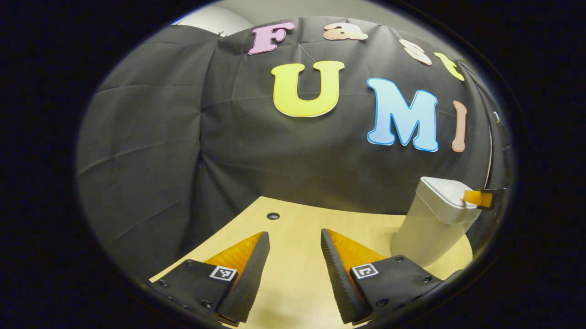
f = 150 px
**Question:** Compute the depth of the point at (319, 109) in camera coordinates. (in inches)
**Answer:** Approximately 22.3 in

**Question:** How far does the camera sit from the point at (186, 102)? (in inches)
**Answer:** Approximately 24.3 in

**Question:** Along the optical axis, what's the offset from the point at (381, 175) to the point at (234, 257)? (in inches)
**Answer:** Approximately -18.6 in

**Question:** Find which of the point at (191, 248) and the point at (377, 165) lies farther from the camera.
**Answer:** The point at (191, 248)

